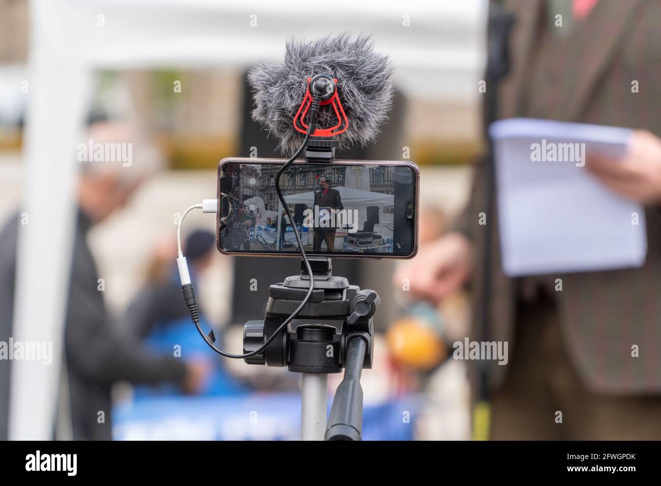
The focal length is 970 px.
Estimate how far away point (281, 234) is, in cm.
74.9
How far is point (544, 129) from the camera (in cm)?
111.0
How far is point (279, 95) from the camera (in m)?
0.751
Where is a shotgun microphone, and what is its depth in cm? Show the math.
Location: (337, 88)
Edges: (254, 101), (390, 81)
Apparent span = √((390 − 254)² + (101 − 81)²) = 137 px
Real span ≈ 10.7 cm
Distance = focal length × real span / apparent span = 970 × 10.7 / 137 = 75.8 cm
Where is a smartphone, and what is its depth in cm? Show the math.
Location: (317, 209)
Edges: (220, 207), (416, 209)
Apparent span = √((416 − 220)² + (209 − 207)²) = 196 px
Real span ≈ 15.2 cm
Distance = focal length × real span / apparent span = 970 × 15.2 / 196 = 75.2 cm
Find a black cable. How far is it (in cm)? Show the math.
Location: (282, 327)
Edges: (222, 354), (320, 96)
Apparent span = √((320 − 222)² + (354 − 96)²) = 276 px
Real span ≈ 21.3 cm
Distance = focal length × real span / apparent span = 970 × 21.3 / 276 = 74.9 cm
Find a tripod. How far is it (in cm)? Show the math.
Location: (320, 345)
Edges: (309, 259), (337, 439)
Apparent span = √((337 − 309)² + (439 − 259)²) = 182 px
Real span ≈ 14.3 cm
Distance = focal length × real span / apparent span = 970 × 14.3 / 182 = 76.2 cm
